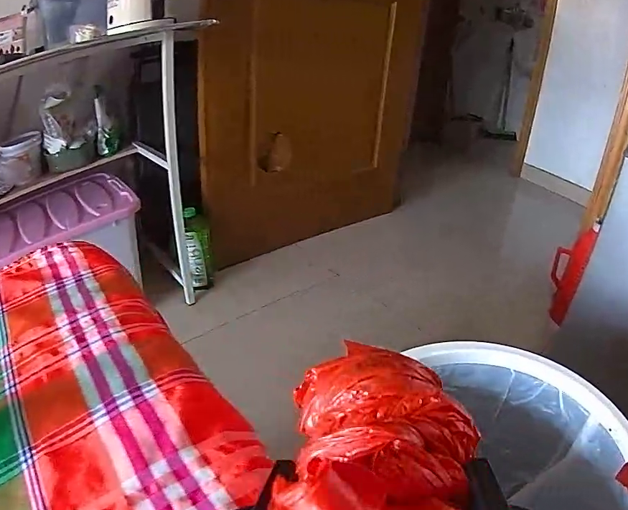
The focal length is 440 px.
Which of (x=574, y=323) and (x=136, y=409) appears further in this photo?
(x=574, y=323)

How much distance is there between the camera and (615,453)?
0.25 m

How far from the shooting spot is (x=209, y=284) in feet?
4.07

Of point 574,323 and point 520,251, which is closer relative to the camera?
point 574,323

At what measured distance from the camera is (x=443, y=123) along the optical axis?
9.568 feet

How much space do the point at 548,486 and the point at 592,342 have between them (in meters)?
0.45

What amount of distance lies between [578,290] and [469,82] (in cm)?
285.0

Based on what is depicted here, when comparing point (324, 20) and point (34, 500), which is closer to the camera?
point (34, 500)

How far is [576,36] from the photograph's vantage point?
1.85 m

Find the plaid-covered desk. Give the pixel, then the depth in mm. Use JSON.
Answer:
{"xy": [49, 402], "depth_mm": 222}

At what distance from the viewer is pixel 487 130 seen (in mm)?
3262

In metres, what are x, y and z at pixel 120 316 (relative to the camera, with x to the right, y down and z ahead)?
(-0.139, 0.037, 0.293)

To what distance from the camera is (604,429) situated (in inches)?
10.47

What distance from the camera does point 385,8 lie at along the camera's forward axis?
4.147ft

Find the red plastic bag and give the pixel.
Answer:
[393,509]

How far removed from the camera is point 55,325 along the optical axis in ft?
0.93

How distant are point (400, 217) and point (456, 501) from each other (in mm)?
1657

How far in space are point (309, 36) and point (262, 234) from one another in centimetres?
61.5

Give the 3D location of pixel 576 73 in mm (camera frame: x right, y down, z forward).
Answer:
(1312, -1057, 1921)
